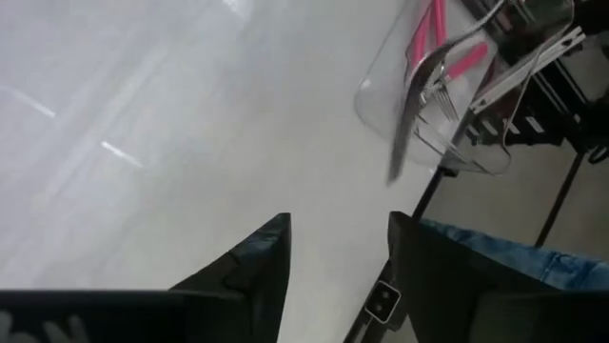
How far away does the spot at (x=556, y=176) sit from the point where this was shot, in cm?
Approximately 192.3 centimeters.
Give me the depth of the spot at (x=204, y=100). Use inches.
12.3 inches from the camera.
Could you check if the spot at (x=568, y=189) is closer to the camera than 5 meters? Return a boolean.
True
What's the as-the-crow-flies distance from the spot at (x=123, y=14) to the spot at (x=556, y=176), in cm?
239.8 centimeters or so.
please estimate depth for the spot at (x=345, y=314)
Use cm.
Somewhere near 39.1 centimeters.
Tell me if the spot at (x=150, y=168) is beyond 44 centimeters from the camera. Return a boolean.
False
